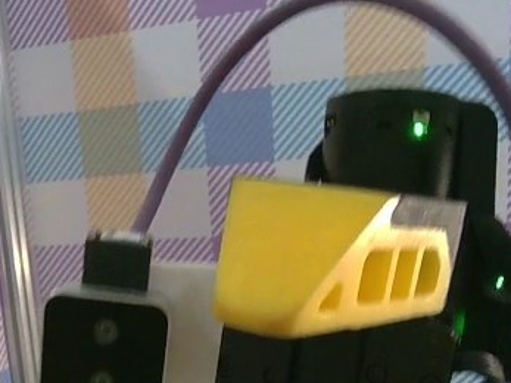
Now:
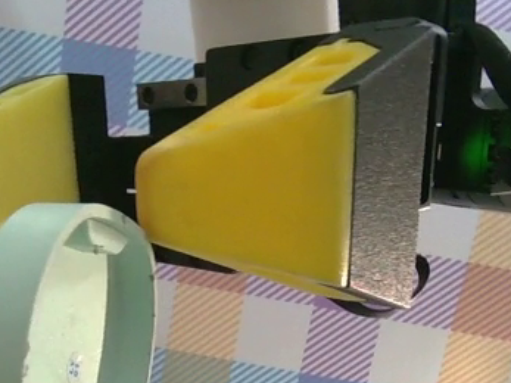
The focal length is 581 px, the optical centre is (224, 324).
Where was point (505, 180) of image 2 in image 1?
moved
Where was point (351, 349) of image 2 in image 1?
out of view
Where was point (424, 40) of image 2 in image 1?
moved
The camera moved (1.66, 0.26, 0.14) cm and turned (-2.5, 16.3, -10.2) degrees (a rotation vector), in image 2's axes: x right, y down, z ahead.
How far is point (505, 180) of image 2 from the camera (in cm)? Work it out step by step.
In image 1: it moved, so can't triangulate
Depth ≈ 24.2 cm
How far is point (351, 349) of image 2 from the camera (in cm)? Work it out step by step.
In image 1: out of view, so can't triangulate
Depth ≈ 73.7 cm
